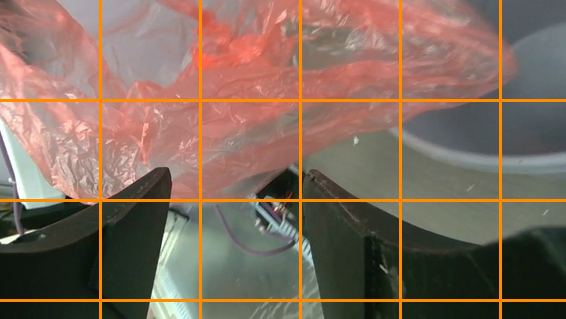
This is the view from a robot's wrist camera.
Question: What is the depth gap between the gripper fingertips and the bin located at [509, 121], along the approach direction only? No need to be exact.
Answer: 21 cm.

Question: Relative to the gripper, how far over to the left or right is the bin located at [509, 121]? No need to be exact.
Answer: Right 35 cm.

